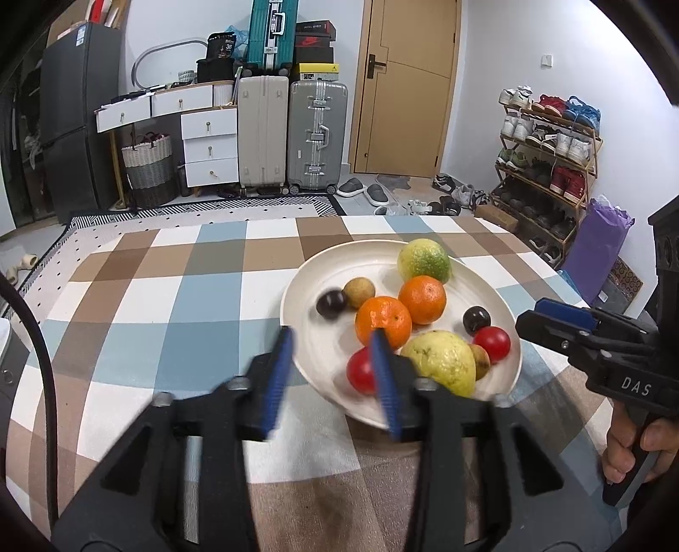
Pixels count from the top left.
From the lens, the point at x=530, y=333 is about 15 centimeters away.
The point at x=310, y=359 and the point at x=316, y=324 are 4 centimeters apart.
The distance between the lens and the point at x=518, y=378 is 18 centimeters.
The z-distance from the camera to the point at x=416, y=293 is 21 centimeters.
